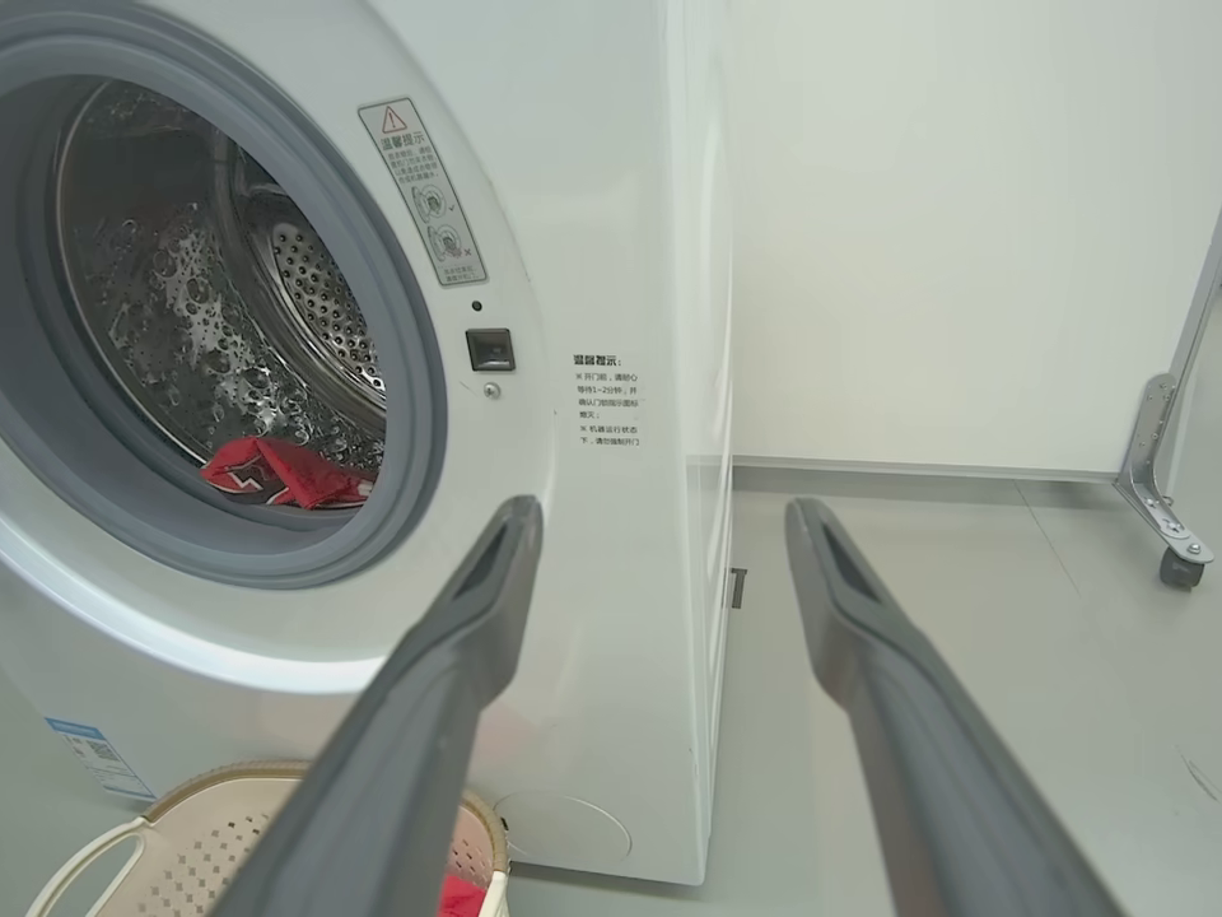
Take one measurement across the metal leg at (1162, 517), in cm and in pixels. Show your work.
True size ≈ 23.9 cm
Edge pixels: (1141, 404), (1176, 585)
Apparent size = √((1176 - 1141)² + (585 - 404)²) = 184 px
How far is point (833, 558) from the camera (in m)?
0.101
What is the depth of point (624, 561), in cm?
31.2
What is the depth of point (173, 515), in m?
0.399
